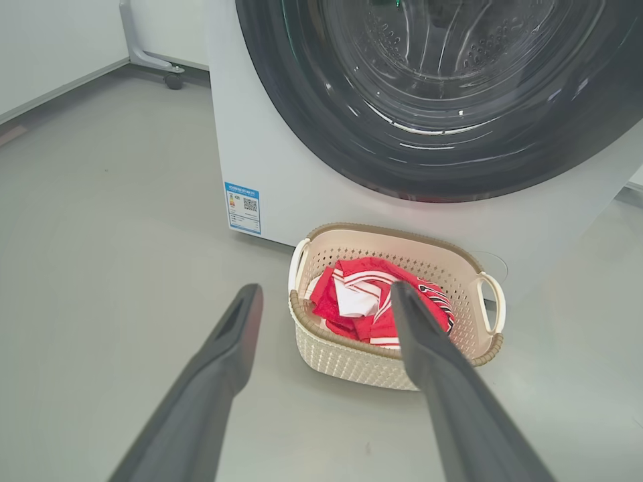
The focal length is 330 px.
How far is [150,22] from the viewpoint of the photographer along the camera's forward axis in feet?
3.221

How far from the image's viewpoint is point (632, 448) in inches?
19.97

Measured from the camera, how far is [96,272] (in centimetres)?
49.7

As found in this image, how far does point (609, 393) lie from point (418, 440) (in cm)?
41.8

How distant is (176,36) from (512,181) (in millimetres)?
1032

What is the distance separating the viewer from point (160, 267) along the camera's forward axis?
53.2cm

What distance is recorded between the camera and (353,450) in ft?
1.378

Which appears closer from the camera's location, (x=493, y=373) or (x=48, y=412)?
(x=48, y=412)

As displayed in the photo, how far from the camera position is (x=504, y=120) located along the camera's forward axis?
0.403 metres

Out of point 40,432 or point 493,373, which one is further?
point 493,373

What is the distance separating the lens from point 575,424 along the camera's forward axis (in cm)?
51.8

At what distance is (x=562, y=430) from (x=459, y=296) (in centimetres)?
29.5

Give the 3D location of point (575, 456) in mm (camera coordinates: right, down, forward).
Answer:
(401, 339, 482)

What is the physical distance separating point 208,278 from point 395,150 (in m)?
0.354

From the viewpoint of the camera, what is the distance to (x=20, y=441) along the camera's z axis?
0.335m

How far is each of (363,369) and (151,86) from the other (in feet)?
3.131

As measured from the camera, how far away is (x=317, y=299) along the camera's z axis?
1.628 feet

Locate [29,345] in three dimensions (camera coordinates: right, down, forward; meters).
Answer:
(-0.375, 0.135, 0.403)

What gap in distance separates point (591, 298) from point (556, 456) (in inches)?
17.03

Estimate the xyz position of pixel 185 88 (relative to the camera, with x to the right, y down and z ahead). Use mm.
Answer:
(-397, -448, 971)

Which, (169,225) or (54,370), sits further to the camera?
(169,225)
